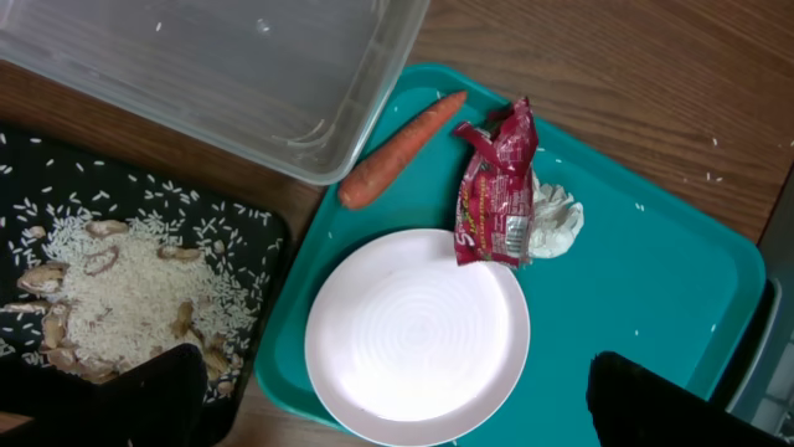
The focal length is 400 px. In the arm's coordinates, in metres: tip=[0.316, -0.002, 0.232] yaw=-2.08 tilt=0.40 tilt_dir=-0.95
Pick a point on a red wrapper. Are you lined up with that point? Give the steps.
Red wrapper: at (494, 196)
Where the gripper would land: (346, 237)
Gap right in the picture ~ 0.114 m
Gap up in the picture ~ 0.034 m
Picture right, in the arm's axes = (cos(yaw), sin(yaw)) = (cos(-2.08), sin(-2.08)) = (-0.487, -0.873)
Picture up, in the arm's axes = (-sin(yaw), cos(yaw)) = (0.873, -0.487)
Move = gap right * picture right + gap up * picture up = 0.114 * (-0.487, -0.873) + 0.034 * (0.873, -0.487) = (-0.026, -0.116) m
Target = tip + move = (0.316, -0.002) + (-0.026, -0.116) = (0.290, -0.118) m
Distance to move = sqrt((-0.026)**2 + (-0.116)**2) = 0.119 m
Lined up (within 0.02 m)? 0.119 >= 0.02, so no
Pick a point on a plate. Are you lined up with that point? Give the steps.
Plate: at (417, 328)
Where the gripper would land: (346, 237)
Gap right in the picture ~ 0.059 m
Gap up in the picture ~ -0.077 m
Picture right, in the arm's axes = (cos(yaw), sin(yaw)) = (cos(-2.08), sin(-2.08)) = (-0.487, -0.873)
Picture up, in the arm's axes = (-sin(yaw), cos(yaw)) = (0.873, -0.487)
Move = gap right * picture right + gap up * picture up = 0.059 * (-0.487, -0.873) + (-0.077) * (0.873, -0.487) = (-0.096, -0.014) m
Target = tip + move = (0.316, -0.002) + (-0.096, -0.014) = (0.220, -0.016) m
Distance to move = sqrt((-0.096)**2 + (-0.014)**2) = 0.097 m
Lined up (within 0.02 m)? 0.097 >= 0.02, so no
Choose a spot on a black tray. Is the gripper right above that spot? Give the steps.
Black tray: at (29, 149)
Where the gripper would land: (346, 237)
Gap right in the picture ~ -0.224 m
Gap up in the picture ~ 0.067 m
Picture right, in the arm's axes = (cos(yaw), sin(yaw)) = (cos(-2.08), sin(-2.08)) = (-0.487, -0.873)
Picture up, in the arm's axes = (-sin(yaw), cos(yaw)) = (0.873, -0.487)
Move = gap right * picture right + gap up * picture up = -0.224 * (-0.487, -0.873) + 0.067 * (0.873, -0.487) = (0.168, 0.163) m
Target = tip + move = (0.316, -0.002) + (0.168, 0.163) = (0.484, 0.161) m
Distance to move = sqrt(0.168**2 + 0.163**2) = 0.234 m
Lined up (within 0.02 m)? 0.234 >= 0.02, so no
